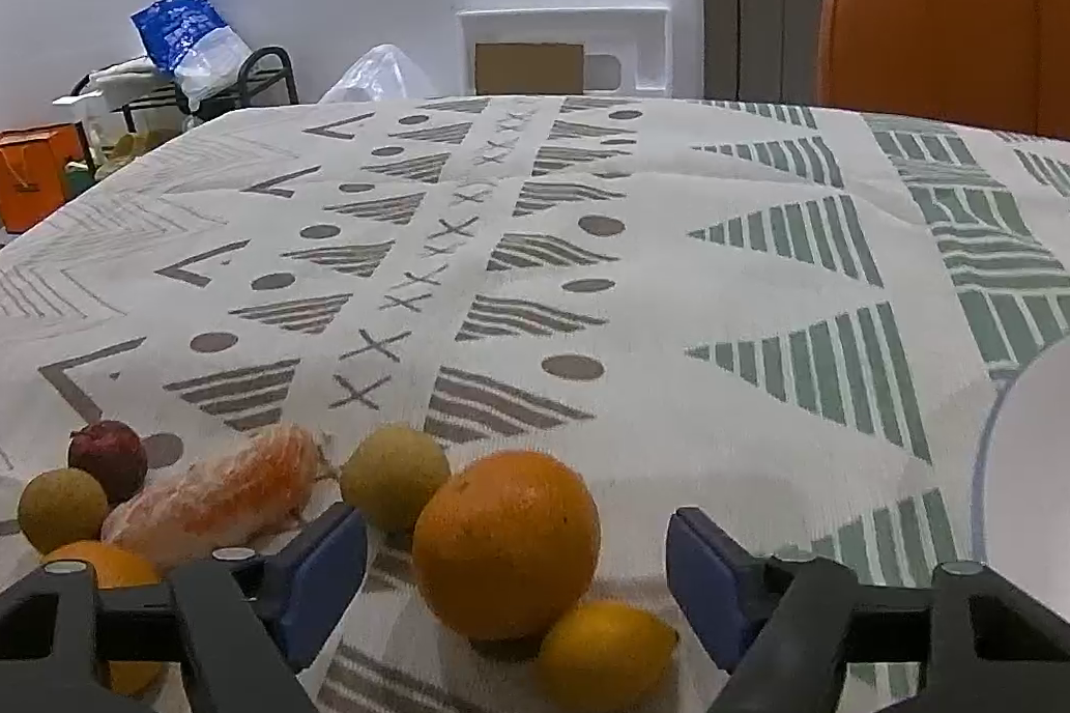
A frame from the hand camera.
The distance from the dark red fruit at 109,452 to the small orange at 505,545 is 13.1 cm.
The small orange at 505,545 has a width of 4.2 cm.
